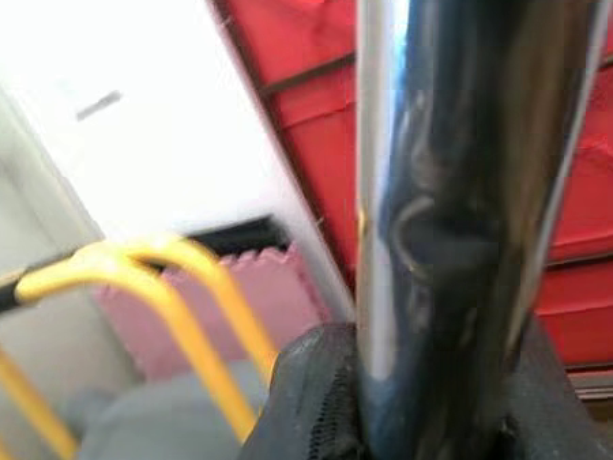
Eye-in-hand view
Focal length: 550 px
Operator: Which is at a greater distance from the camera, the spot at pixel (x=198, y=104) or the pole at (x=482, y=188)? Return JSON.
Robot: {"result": "spot at pixel (x=198, y=104)"}
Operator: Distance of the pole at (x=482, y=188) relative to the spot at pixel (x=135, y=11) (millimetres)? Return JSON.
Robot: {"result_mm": 1080}
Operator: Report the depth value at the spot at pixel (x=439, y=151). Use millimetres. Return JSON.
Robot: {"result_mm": 69}
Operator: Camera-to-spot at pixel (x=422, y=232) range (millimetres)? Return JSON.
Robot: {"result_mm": 74}
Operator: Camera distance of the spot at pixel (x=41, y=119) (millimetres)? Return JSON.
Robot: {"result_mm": 1237}
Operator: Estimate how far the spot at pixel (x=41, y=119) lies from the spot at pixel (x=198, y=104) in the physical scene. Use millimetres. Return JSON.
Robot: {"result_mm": 406}
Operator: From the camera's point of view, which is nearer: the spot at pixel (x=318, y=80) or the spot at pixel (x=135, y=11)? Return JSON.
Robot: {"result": "spot at pixel (x=318, y=80)"}
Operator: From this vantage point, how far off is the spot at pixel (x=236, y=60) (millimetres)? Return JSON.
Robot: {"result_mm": 901}
